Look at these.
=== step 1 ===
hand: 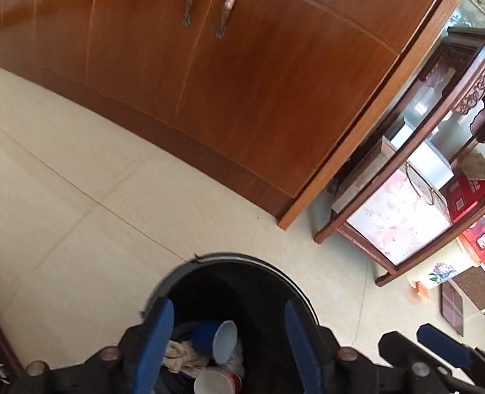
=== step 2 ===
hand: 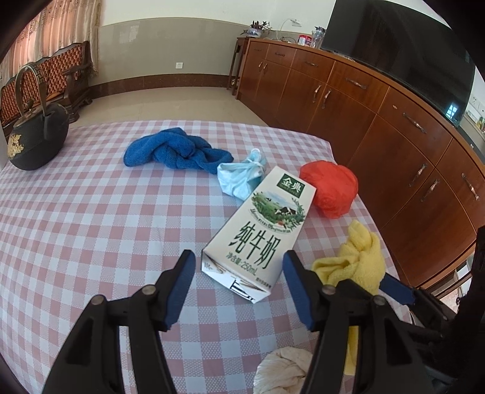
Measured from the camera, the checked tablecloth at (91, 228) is 14.5 cm away.
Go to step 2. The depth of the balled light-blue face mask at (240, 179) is 18.7 cm.
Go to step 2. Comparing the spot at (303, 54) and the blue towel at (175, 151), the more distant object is the spot at (303, 54).
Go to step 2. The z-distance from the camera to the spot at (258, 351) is 10.8 cm.
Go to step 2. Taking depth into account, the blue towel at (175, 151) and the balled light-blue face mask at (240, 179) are 8.5 cm apart.
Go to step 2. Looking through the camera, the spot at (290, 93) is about 112.2 cm away.
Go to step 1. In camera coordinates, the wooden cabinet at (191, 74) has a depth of 57.6 cm.
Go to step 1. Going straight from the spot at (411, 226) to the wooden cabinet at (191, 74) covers 69.2 cm.
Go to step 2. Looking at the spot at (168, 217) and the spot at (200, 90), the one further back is the spot at (200, 90).
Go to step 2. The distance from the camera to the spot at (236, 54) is 170.9 cm.
